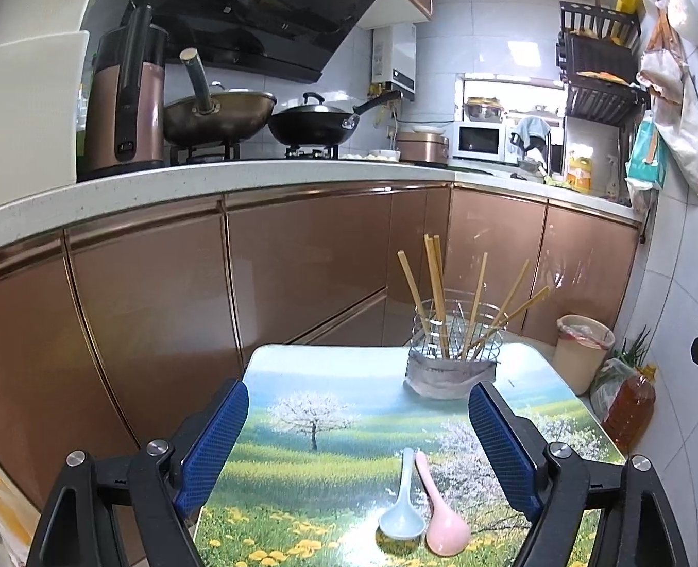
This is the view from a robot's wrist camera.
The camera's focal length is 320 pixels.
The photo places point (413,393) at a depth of forty-nine centimetres.
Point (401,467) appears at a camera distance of thirty-five centimetres.
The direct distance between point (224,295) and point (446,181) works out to one hundred nine centimetres.
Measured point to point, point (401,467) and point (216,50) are one hundred twenty-one centimetres apart.
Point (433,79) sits one hundred seventy centimetres from the camera.
